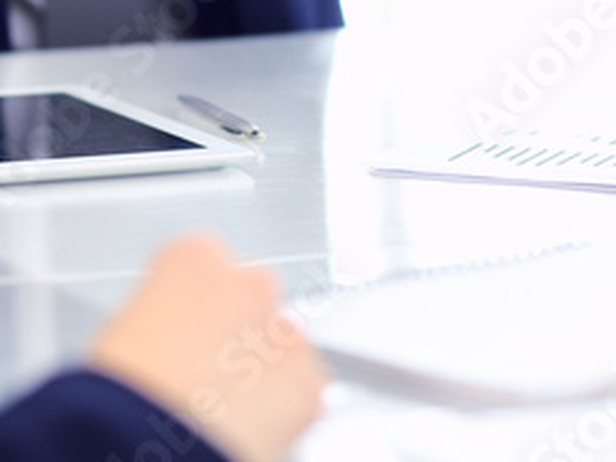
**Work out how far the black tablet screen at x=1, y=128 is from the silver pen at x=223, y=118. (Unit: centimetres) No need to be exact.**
roughly 12 centimetres

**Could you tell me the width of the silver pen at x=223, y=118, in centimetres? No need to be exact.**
roughly 1 centimetre

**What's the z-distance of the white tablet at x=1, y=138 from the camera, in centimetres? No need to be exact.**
roughly 117 centimetres

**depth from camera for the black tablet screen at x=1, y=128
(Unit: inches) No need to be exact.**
roughly 47 inches

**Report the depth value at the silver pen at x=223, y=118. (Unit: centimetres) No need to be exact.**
roughly 122 centimetres

